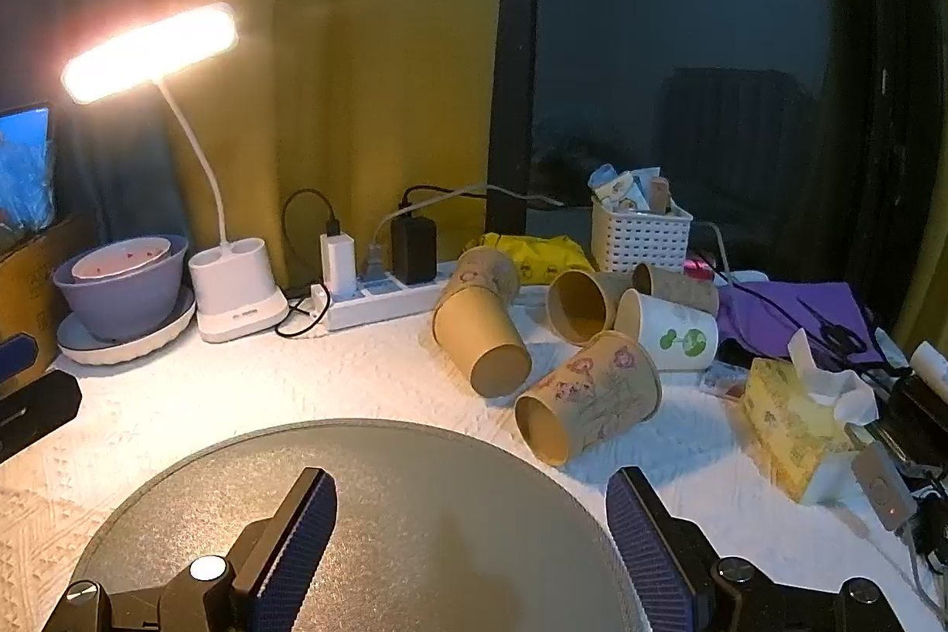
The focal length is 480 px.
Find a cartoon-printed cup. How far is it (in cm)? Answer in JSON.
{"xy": [595, 397], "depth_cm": 29.2}
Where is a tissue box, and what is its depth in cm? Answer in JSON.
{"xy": [809, 449], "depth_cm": 25.2}
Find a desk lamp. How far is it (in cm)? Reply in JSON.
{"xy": [234, 282], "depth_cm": 47.3}
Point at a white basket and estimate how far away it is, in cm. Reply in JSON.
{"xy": [625, 237], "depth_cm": 48.2}
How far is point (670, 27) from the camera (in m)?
0.583
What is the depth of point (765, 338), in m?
0.419
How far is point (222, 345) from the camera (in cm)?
44.4
